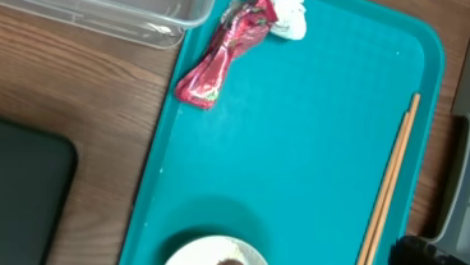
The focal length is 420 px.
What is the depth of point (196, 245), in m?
0.433
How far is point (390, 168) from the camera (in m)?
0.485
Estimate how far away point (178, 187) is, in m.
0.448
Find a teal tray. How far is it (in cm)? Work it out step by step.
Location: (263, 173)
Opposite edges: (156, 134), (410, 203)
Size in the image = √((410 − 156)² + (203 − 134)²) = 263 px
True size ≈ 30.3 cm
Distance from the camera = focal length × true size ÷ size in the image = 420 × 30.3 ÷ 263 = 48.4 cm
